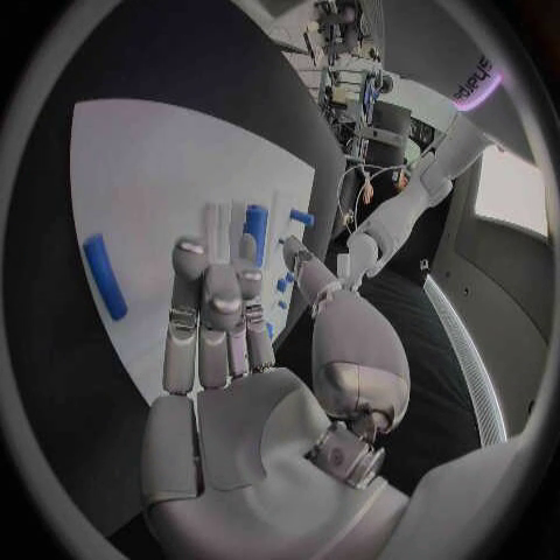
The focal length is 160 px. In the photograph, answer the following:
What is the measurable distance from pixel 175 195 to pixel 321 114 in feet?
1.114

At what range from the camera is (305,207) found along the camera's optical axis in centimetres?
33.5

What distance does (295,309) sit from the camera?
22.66 inches

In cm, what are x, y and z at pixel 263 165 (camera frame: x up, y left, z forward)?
(11.6, 1.6, 17.9)

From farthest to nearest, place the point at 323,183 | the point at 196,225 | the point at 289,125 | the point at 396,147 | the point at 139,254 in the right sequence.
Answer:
the point at 396,147
the point at 323,183
the point at 289,125
the point at 196,225
the point at 139,254

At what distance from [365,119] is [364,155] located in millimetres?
270

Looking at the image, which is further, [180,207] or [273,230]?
[273,230]

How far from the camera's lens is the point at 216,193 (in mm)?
138

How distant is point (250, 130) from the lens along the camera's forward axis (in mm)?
144

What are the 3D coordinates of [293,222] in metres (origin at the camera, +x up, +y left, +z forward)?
(0.091, -0.036, 0.304)

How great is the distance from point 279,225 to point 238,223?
0.315ft

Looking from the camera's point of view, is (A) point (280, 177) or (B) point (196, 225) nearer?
(B) point (196, 225)

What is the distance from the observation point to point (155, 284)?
0.367ft

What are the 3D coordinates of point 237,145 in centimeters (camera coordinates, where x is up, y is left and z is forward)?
(11.1, 3.9, 13.7)

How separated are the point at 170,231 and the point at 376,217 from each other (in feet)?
1.450

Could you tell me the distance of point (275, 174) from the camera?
207 mm

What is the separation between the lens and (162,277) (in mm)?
117

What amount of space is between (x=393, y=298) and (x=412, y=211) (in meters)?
1.910

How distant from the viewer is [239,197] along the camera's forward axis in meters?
0.166

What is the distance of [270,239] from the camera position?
0.248 metres

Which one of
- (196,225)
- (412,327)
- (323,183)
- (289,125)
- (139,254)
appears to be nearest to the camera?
(139,254)

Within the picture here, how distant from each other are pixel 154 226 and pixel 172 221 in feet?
0.052

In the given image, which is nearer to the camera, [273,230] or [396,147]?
[273,230]
